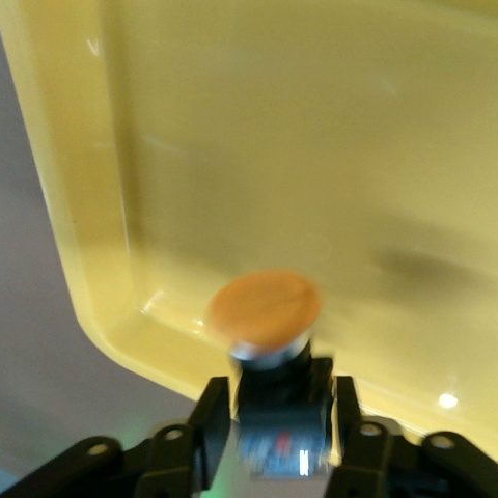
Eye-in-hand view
the yellow tray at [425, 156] alignment move from the gripper's centerline = 0.057 metres right, 0.097 metres up.
